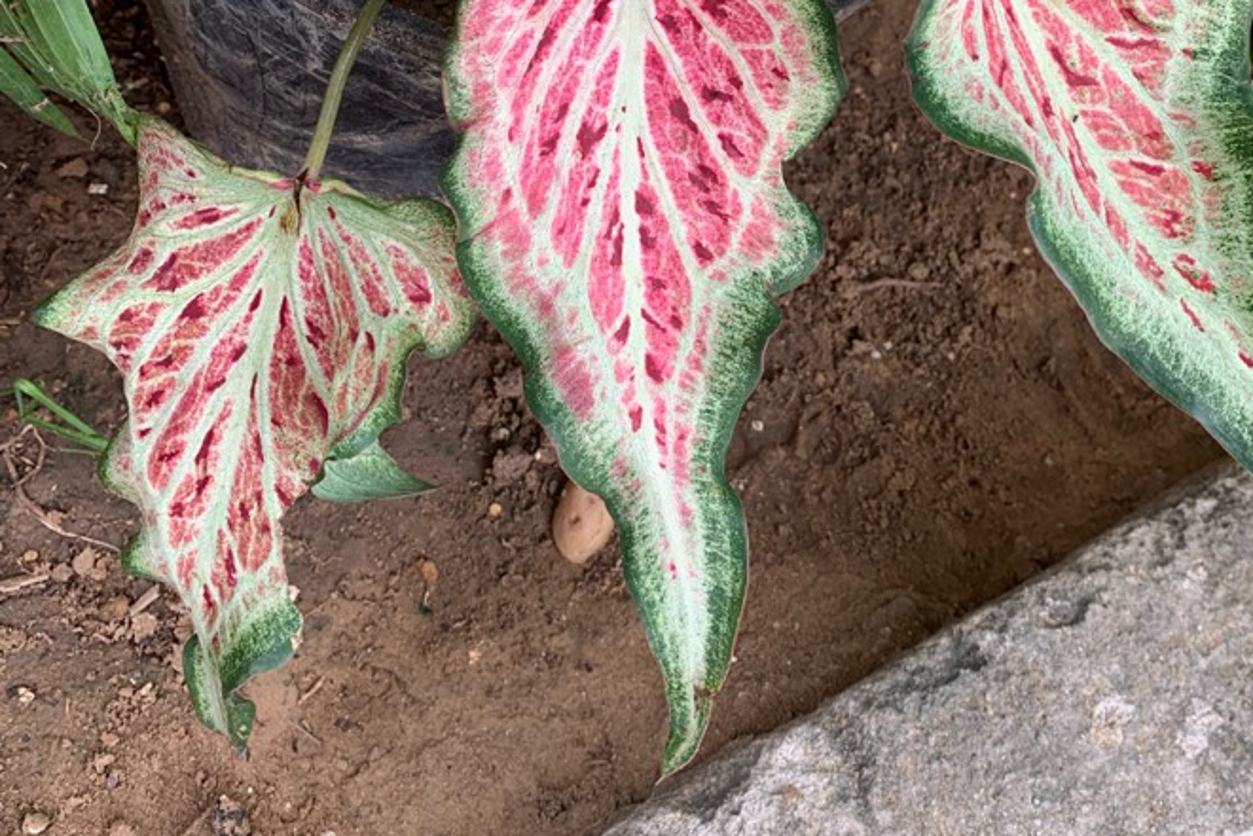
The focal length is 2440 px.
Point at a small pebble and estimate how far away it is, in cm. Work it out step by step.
Location: (581, 524)
Edge pixels: (575, 482), (582, 563)
Span in the image = √((582 − 575)² + (563 − 482)²) = 81 px
Real span ≈ 2.3 cm
Depth = focal length × real span / span in the image = 2440 × 2.3 / 81 = 69.3 cm
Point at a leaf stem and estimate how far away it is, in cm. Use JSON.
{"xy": [372, 14], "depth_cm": 52.2}
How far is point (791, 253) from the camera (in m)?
0.491
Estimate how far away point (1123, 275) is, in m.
0.481
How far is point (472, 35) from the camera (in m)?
0.486
